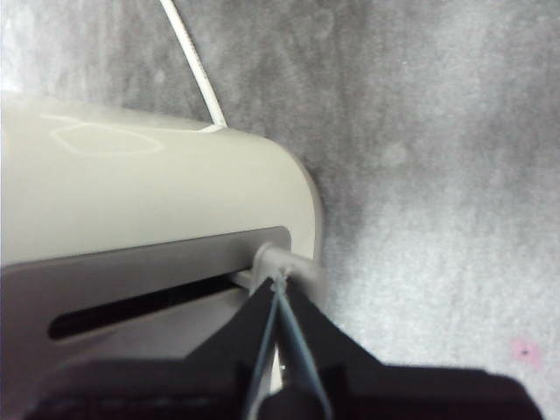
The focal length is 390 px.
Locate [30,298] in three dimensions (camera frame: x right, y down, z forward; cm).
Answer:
(-5.7, 2.0, 8.9)

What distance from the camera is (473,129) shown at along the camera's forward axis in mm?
158

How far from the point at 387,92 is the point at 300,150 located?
0.053 m

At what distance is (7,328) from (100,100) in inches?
10.65

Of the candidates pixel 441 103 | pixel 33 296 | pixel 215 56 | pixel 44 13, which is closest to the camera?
pixel 33 296

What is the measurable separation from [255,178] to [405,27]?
0.303ft

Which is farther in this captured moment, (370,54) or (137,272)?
(370,54)

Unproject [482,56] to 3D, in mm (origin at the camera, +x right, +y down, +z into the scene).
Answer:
(76, -59, 153)

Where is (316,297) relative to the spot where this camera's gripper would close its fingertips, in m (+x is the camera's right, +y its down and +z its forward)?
(0.010, 0.004, 0.001)

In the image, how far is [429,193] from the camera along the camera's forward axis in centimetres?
17.0

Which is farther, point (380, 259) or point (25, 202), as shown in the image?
point (380, 259)

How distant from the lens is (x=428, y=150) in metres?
0.169

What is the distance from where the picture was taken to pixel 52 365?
0.311 ft

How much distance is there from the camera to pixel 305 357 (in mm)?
85

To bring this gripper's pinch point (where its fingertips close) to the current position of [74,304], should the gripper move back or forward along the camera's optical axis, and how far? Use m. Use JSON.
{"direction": "back", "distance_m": 0.037}

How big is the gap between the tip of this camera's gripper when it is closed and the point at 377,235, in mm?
69

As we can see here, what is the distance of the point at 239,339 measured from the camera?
0.088 m

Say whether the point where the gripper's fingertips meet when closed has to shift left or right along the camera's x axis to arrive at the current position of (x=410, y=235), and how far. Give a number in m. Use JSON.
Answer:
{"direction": "right", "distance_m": 0.056}

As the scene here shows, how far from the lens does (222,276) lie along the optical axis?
0.471 ft

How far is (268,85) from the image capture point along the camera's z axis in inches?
8.46

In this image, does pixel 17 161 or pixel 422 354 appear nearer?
pixel 17 161

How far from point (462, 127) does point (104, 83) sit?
269mm

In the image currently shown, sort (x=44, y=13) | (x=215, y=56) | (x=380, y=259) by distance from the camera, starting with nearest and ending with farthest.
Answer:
(x=380, y=259) < (x=215, y=56) < (x=44, y=13)

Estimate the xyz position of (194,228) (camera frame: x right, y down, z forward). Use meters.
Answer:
(-0.029, 0.006, 0.124)

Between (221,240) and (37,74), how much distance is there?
1.162 ft

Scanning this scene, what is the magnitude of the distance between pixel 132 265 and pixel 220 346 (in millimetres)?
38

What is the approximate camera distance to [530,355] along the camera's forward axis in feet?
0.507
